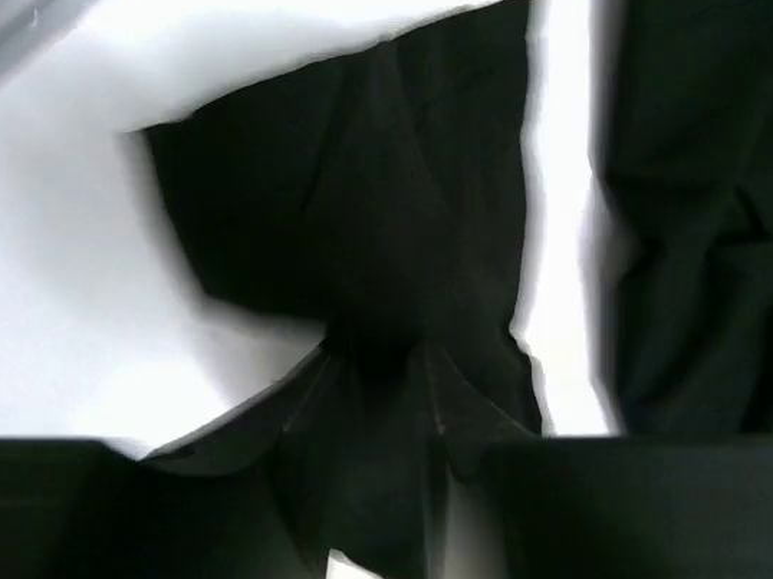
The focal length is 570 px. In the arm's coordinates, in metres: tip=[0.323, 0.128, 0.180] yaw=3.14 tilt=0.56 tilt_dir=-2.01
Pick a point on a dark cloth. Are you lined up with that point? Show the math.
Dark cloth: pixel (734, 165)
Going straight down, the gripper lands at: (327, 236)
Gap right in the image ~ 0.234 m
Gap up in the image ~ 0.015 m
Image right, in the arm's axes = (cos(yaw), sin(yaw)) = (cos(3.14), sin(3.14)) = (-1.000, 0.002)
Image up, in the arm's axes = (-sin(yaw), cos(yaw)) = (-0.002, -1.000)
Move = gap right * image right + gap up * image up = 0.234 * (-1.000, 0.002) + 0.015 * (-0.002, -1.000) = (-0.234, -0.015) m
New position = tip + move = (0.323, 0.128) + (-0.234, -0.015) = (0.089, 0.113) m
Distance to move = sqrt((-0.234)**2 + (-0.015)**2) = 0.234 m
Lined up (within 0.02 m)? 0.234 >= 0.02, so no
